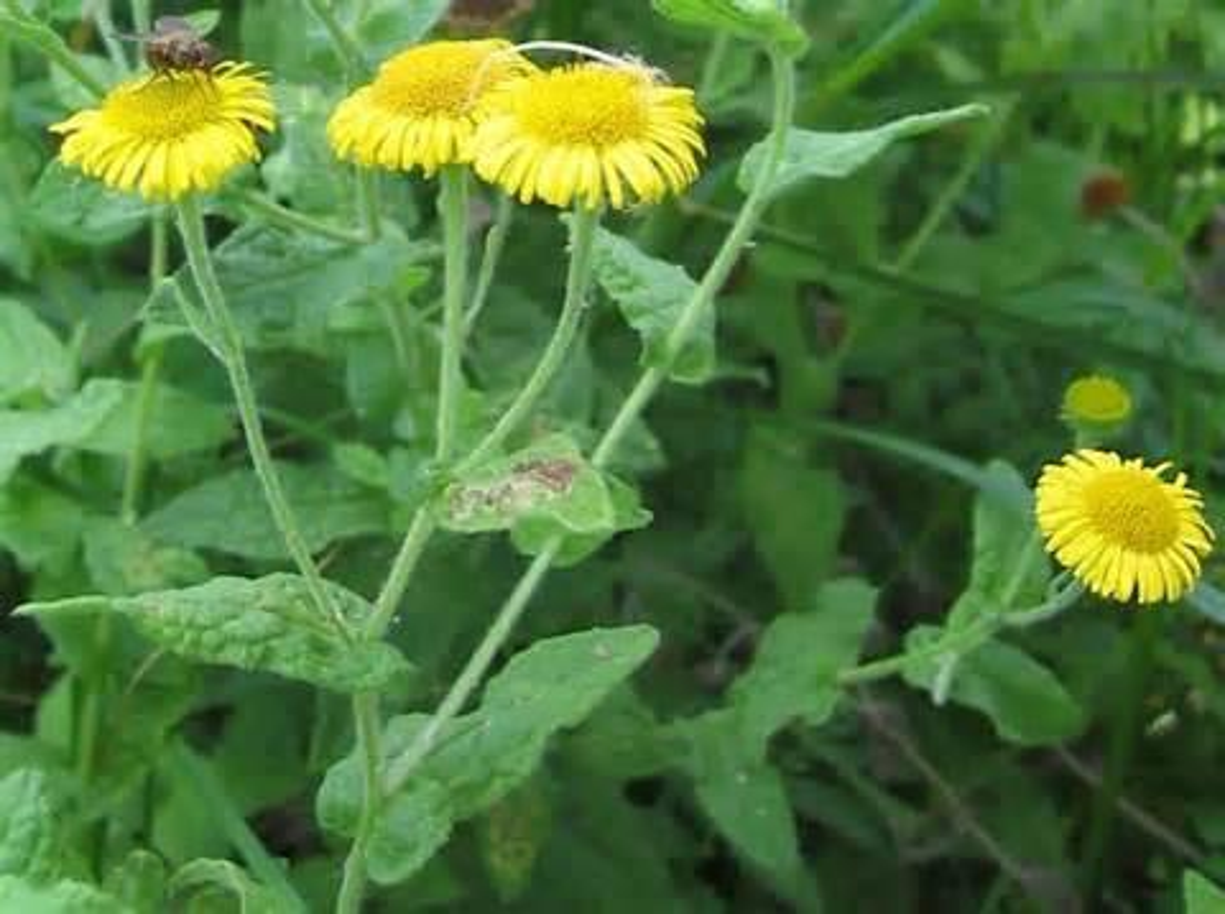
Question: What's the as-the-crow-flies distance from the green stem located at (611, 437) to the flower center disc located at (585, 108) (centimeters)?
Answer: 6 centimeters

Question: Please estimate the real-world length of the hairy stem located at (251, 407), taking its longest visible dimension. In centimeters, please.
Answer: 5 centimeters

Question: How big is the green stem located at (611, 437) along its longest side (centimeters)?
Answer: 10 centimeters

